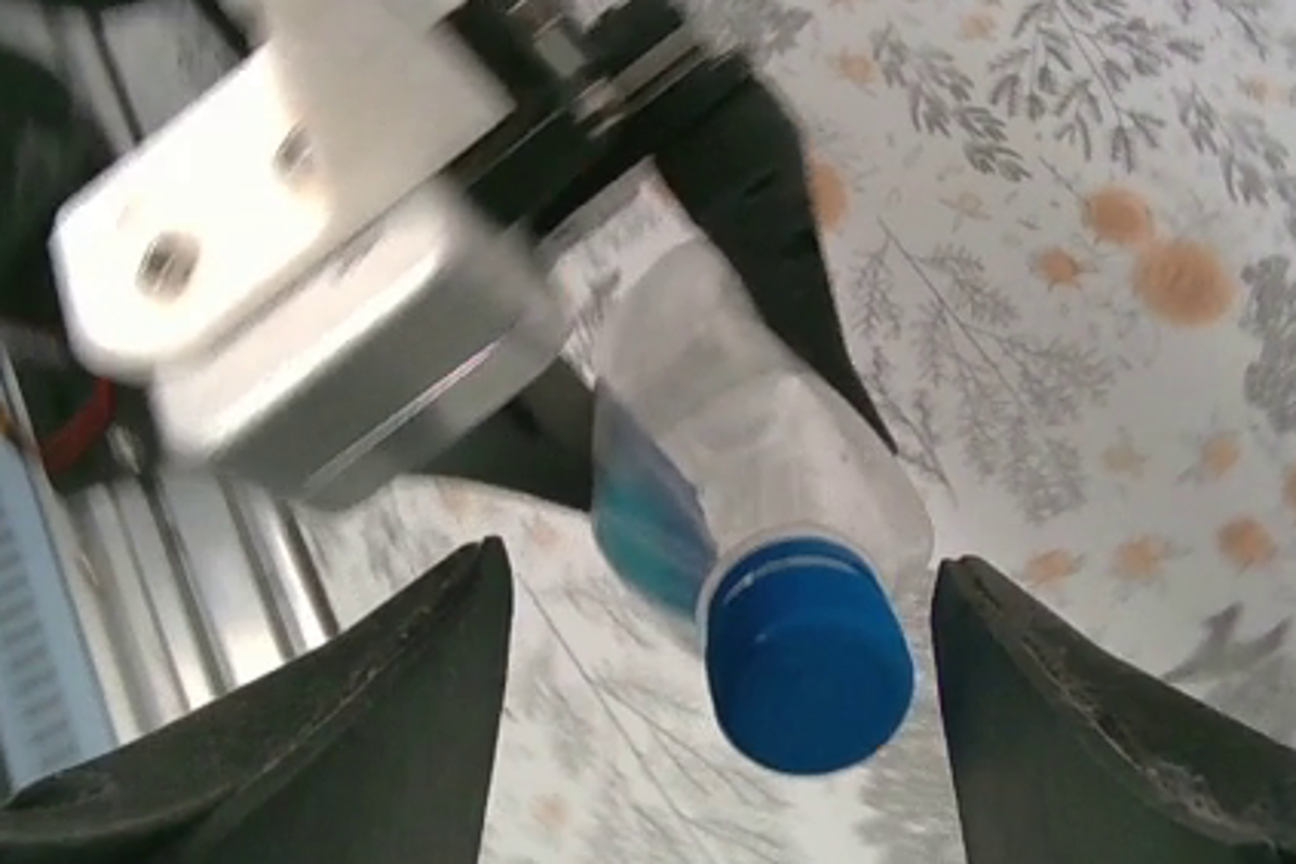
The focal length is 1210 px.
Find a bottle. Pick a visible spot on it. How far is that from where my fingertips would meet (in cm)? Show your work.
Where the fingertips would meet: pixel (721, 576), depth ≈ 14.9 cm
Bottle: pixel (752, 510), depth ≈ 20.1 cm
Forward = object depth − fingertip depth = 20.1 − 14.9 = 5.2 cm
Right of the fingertips ≈ 0.5 cm
Down from the fingertips ≈ -0.4 cm
Distance = √(forward² + right² + down²) = √(5.2² + 0.5² + (-0.4)²) = 5.2 cm
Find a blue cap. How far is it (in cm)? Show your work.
Position in the image: (807, 654)
Edges: (777, 540), (834, 769)
Span in pixels = √((834 − 777)² + (769 − 540)²) = 236 px
True span ≈ 3.6 cm
Depth = focal length × true span ÷ span in pixels = 1210 × 3.6 ÷ 236 = 18.5 cm
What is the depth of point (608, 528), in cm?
22.7
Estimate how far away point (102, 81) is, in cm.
59.5
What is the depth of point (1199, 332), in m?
0.509
